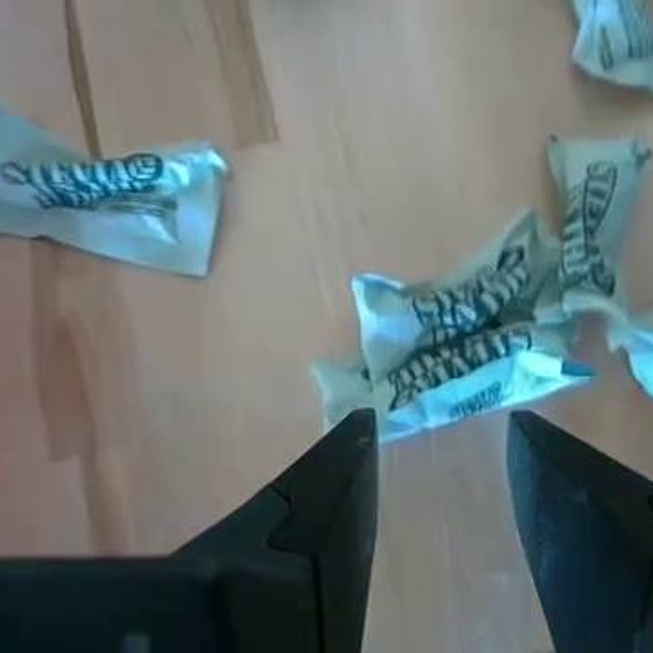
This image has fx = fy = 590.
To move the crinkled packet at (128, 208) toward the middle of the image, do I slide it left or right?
Right
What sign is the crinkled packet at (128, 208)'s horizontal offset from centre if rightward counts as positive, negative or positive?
Negative
